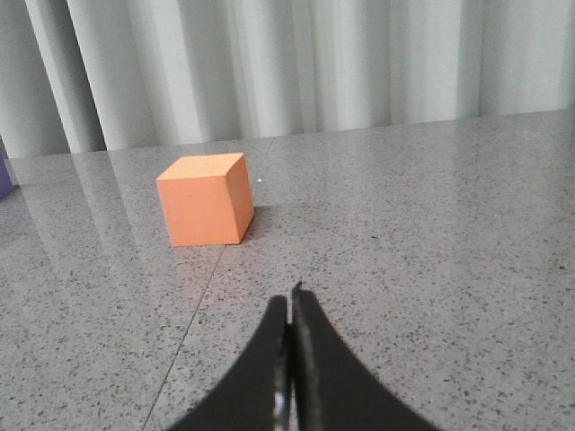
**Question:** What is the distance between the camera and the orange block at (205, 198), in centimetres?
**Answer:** 36.0cm

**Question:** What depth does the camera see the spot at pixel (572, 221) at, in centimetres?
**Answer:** 34.4cm

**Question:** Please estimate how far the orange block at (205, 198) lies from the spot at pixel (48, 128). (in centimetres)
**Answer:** 53.7cm

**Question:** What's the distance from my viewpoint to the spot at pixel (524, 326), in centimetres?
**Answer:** 24.3cm

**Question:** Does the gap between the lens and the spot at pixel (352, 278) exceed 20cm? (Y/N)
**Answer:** Y

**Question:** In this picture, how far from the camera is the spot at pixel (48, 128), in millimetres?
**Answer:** 759mm

